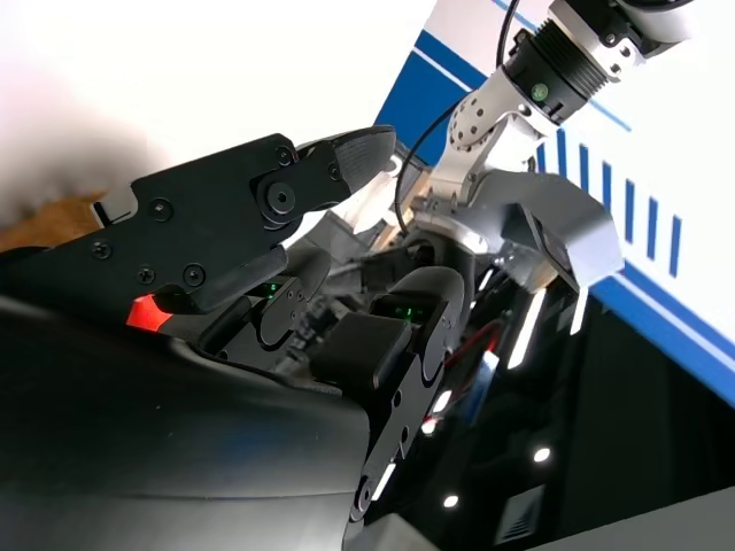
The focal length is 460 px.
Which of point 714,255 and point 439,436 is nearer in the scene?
point 714,255

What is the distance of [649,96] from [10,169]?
99.9cm

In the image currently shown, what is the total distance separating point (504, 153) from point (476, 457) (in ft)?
11.236

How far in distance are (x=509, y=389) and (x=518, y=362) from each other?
0.931 feet

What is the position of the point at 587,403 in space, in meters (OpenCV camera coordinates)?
(1.428, 0.824, 2.965)

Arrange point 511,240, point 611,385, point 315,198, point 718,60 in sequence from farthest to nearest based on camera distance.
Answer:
point 611,385 > point 718,60 > point 511,240 > point 315,198

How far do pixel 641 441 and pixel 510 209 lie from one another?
273.8 centimetres

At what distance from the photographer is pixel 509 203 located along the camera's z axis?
29.6 cm

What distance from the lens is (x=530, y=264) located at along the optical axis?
1.415m

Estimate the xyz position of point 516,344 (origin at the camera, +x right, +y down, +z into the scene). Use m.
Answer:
(1.301, 0.593, 4.049)

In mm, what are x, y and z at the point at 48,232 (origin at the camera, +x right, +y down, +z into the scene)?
(-183, -26, 255)

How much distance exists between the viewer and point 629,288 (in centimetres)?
109.7

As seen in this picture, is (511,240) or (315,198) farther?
(511,240)

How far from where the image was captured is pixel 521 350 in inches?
154.43

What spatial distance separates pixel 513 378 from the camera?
12.301 feet

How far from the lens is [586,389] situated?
120.38 inches

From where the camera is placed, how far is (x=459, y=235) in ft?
1.087

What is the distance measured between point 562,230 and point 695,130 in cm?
83.1

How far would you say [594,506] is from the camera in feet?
7.819

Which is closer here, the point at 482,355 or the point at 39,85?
the point at 39,85

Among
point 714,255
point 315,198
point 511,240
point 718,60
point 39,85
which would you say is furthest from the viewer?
point 714,255

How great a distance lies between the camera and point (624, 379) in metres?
2.890

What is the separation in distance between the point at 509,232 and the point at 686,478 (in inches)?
99.34
